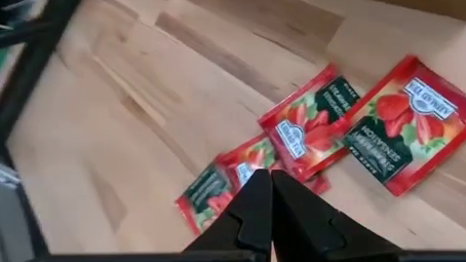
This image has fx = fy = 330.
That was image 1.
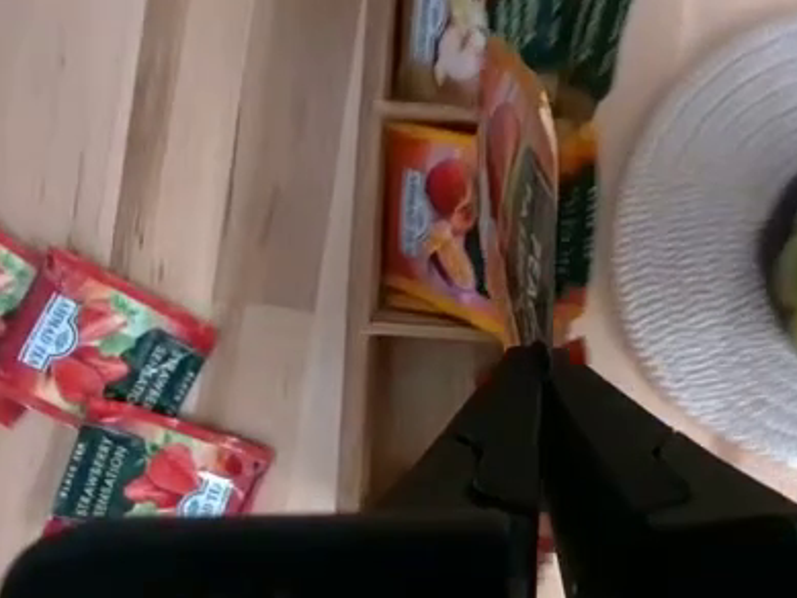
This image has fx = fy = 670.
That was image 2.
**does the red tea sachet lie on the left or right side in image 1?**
Right

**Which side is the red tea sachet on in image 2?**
Left

